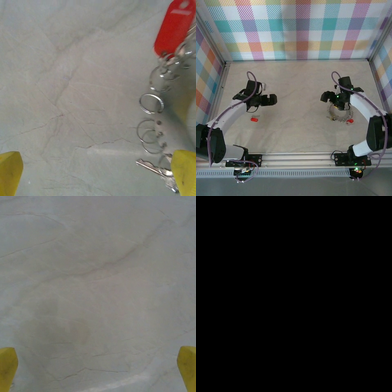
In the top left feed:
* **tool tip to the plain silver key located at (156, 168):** 10.7 centimeters
